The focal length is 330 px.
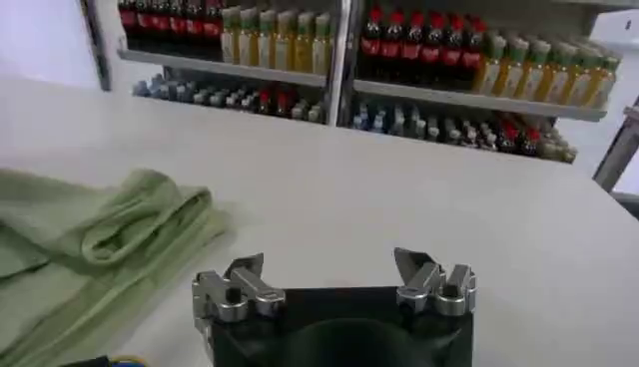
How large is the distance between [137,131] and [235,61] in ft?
2.911

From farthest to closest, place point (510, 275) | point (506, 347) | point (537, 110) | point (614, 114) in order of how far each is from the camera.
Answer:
point (614, 114)
point (537, 110)
point (510, 275)
point (506, 347)

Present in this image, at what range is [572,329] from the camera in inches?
10.78

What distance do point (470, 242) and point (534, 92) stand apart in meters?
1.094

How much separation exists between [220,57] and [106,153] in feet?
3.250

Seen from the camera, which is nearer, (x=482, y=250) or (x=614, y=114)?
(x=482, y=250)

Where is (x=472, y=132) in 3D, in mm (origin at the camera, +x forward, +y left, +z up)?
(1306, -592, 231)

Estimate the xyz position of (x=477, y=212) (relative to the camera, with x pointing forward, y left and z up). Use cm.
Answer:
(41.4, -19.4, -2.8)

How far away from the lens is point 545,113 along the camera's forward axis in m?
1.187

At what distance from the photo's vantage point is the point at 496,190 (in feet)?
1.533

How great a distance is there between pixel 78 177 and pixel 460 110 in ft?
4.662

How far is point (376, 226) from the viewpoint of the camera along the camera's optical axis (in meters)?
0.370

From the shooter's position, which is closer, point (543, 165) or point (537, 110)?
point (543, 165)

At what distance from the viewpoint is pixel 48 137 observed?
0.482 m

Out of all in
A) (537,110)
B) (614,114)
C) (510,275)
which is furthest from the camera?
(614,114)

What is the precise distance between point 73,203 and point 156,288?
0.530 ft

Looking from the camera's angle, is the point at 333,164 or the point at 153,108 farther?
the point at 153,108

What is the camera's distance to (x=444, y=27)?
1.160m

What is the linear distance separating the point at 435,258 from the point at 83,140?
0.513 m

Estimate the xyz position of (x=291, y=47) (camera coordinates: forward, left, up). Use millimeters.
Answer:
(1262, 124, 547)

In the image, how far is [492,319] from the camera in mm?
275

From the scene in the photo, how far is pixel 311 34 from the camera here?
1238 mm

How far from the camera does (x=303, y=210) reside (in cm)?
38.4
